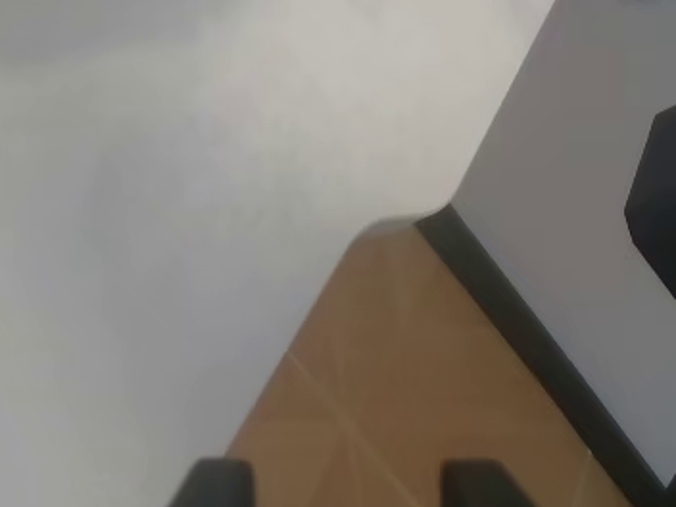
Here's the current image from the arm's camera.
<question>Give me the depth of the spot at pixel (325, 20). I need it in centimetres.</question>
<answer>~37.9 cm</answer>
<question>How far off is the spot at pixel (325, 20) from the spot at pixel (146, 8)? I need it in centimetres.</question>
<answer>~7.7 cm</answer>
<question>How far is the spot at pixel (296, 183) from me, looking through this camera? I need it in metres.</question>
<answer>~0.347 m</answer>
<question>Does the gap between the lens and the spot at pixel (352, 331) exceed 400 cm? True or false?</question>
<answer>false</answer>
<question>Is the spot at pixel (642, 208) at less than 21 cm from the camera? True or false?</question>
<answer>false</answer>
